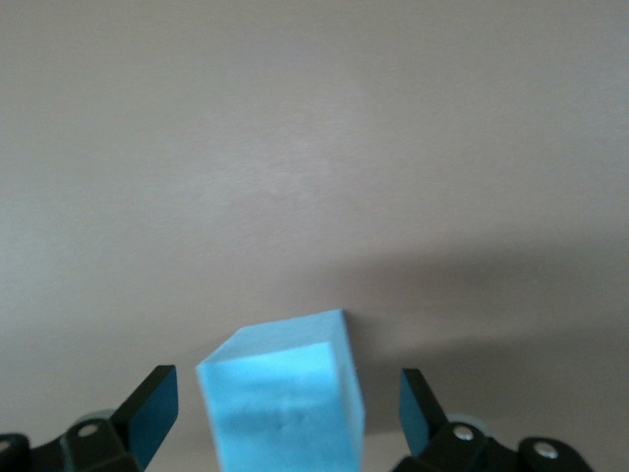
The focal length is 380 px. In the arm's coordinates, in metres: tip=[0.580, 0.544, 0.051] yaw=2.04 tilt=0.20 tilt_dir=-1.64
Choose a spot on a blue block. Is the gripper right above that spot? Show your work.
Blue block: at (280, 388)
Spot straight below the gripper: (291, 376)
Error right in the picture ≈ 0.000 m
Error up in the picture ≈ 0.002 m
Picture right, in the arm's axes = (cos(yaw), sin(yaw)) = (cos(2.04), sin(2.04)) = (-0.452, 0.892)
Picture up, in the arm's axes = (-sin(yaw), cos(yaw)) = (-0.892, -0.452)
Move = error right · picture right + error up · picture up = 0.000 · (-0.452, 0.892) + 0.002 · (-0.892, -0.452) = (-0.002, -0.001) m
Target = tip + move = (0.580, 0.544) + (-0.002, -0.001) = (0.578, 0.543) m
Length of the move = √((-0.002)² + (-0.001)²) = 0.002 m
Lined up (within 0.02 m)? 0.002 < 0.02, so yes
